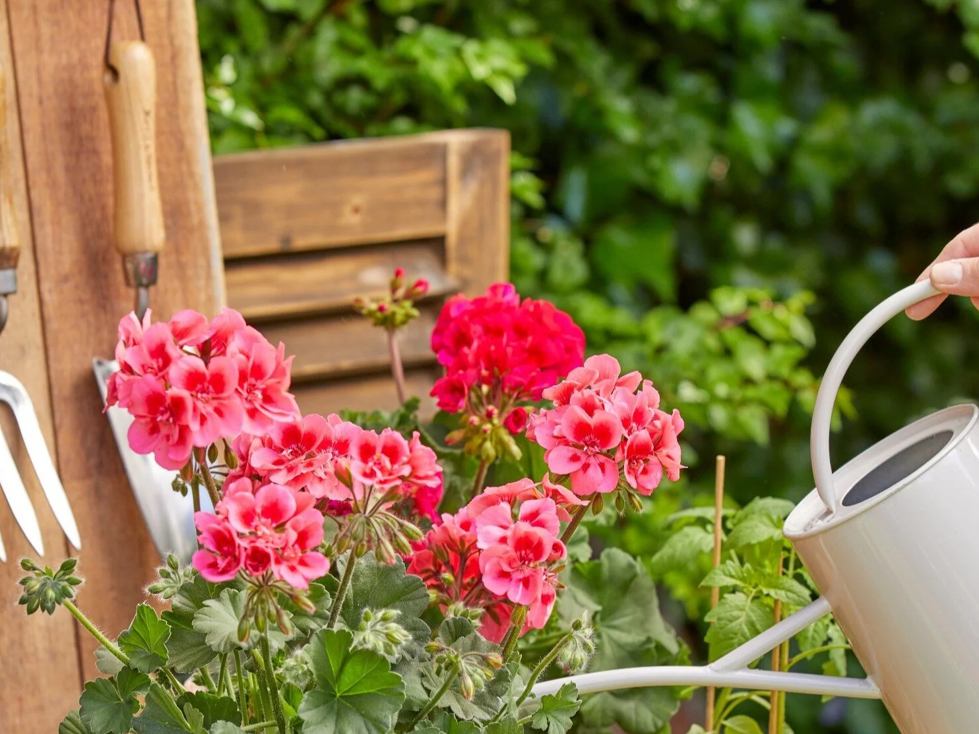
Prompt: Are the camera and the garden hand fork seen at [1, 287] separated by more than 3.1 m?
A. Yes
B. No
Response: B

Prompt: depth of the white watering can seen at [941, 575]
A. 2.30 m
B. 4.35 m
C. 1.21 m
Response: C

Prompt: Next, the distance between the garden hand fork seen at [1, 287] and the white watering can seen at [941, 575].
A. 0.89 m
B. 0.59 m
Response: B

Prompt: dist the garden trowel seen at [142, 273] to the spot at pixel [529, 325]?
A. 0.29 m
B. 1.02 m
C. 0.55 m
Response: A

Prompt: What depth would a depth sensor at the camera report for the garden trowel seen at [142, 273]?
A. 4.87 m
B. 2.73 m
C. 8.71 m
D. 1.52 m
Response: D

